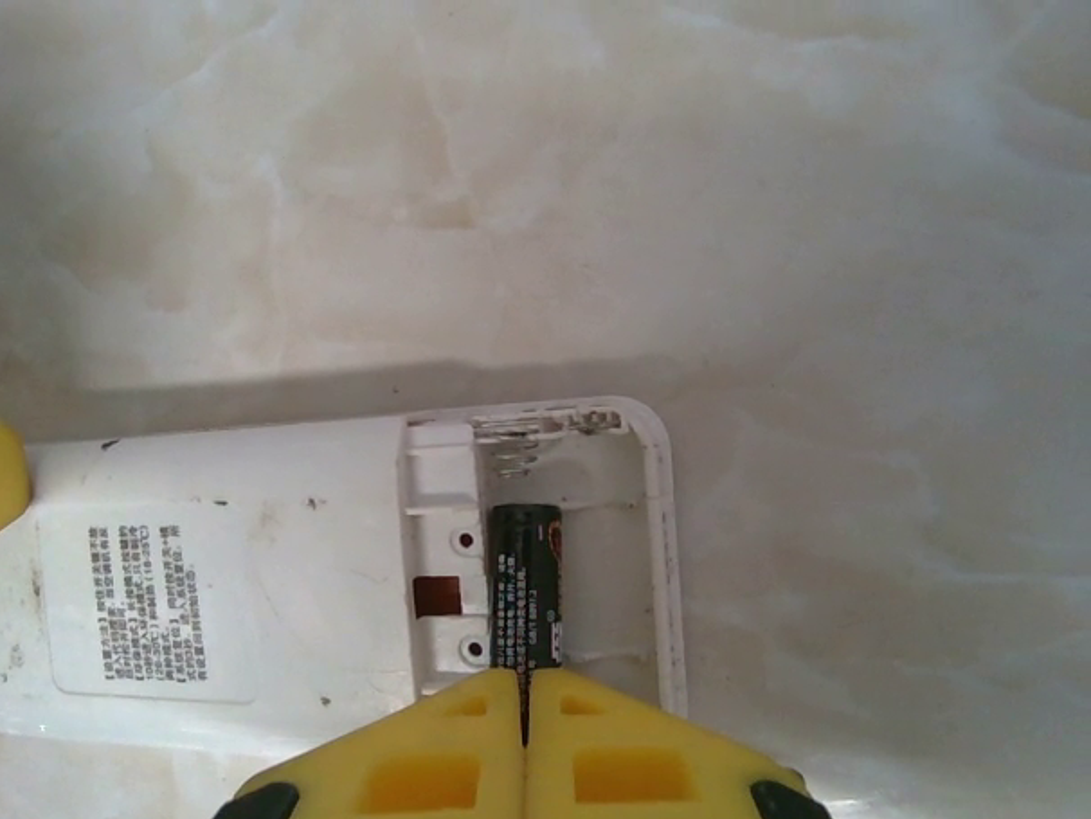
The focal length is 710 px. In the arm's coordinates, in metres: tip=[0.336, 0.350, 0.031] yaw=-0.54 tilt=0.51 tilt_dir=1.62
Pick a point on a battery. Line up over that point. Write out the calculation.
Battery: at (526, 580)
Going straight down, the gripper lands at: (562, 650)
Offset right in the image ~ -0.002 m
Offset up in the image ~ 0.014 m
Image right, in the arm's axes = (cos(yaw), sin(yaw)) = (cos(-0.54), sin(-0.54)) = (0.858, -0.514)
Image up, in the arm's axes = (-sin(yaw), cos(yaw)) = (0.514, 0.858)
Move = offset right * image right + offset up * image up = -0.002 * (0.858, -0.514) + 0.014 * (0.514, 0.858) = (0.005, 0.013) m
Goal = tip + move = (0.336, 0.350) + (0.005, 0.013) = (0.341, 0.363) m
Length of the move = sqrt(0.005**2 + 0.013**2) = 0.014 m
Lined up to begin with (within 0.02 m)? 0.014 < 0.02, so yes
